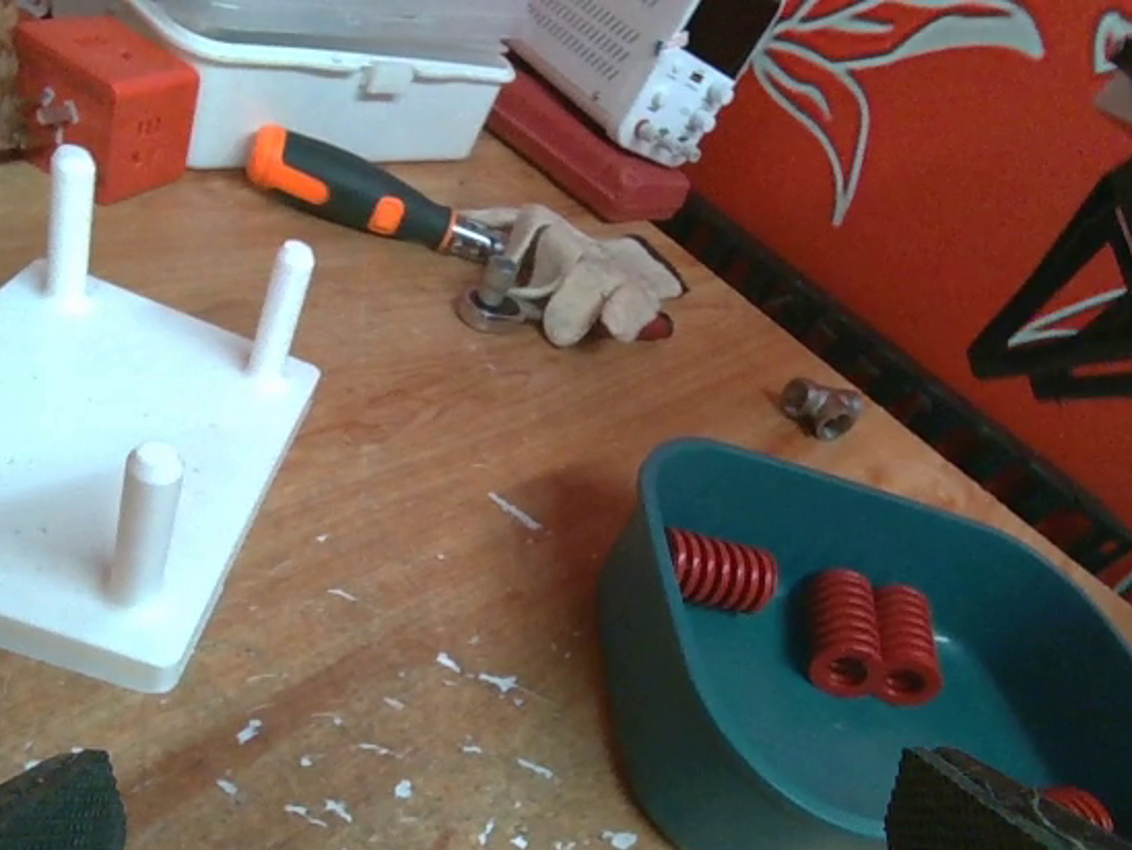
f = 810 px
In the real world, the longest dimension of the orange-handled screwdriver is about fifteen centimetres.
The width of the orange-handled screwdriver is three centimetres.
From the white plastic peg plate at (81, 413) to the orange-handled screwdriver at (324, 180) it is twenty-two centimetres.
The z-distance from the camera to the white plastic peg plate is twenty-seven centimetres.
